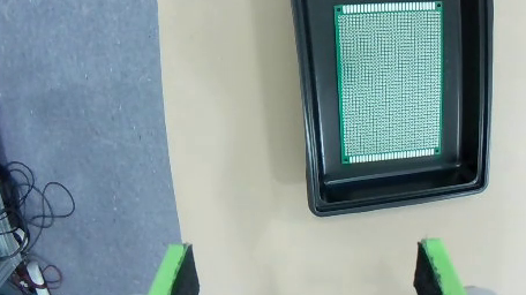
1. Not the length, the width: how wide is the BCB?
~79mm.
2. I want to know how far the BCB is from the camera.
~300mm.
3. What is the real-world size of the BCB at its longest?
~119mm.
